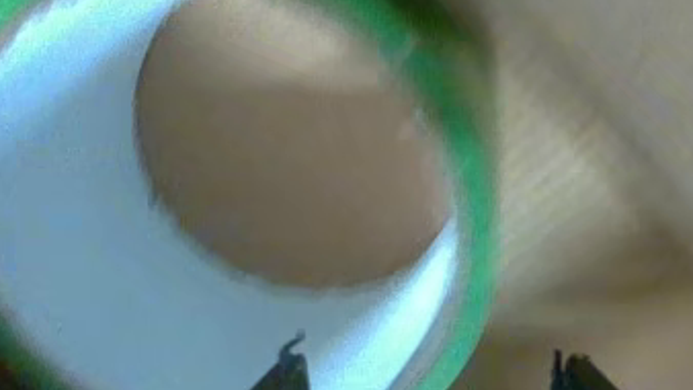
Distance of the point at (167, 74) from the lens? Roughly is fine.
Approx. 155 millimetres.

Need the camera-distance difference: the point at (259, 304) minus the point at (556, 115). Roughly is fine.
Approx. 29 millimetres.

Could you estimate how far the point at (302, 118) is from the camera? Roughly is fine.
Approx. 151 millimetres.

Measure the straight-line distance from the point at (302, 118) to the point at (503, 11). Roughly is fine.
Approx. 50 millimetres.

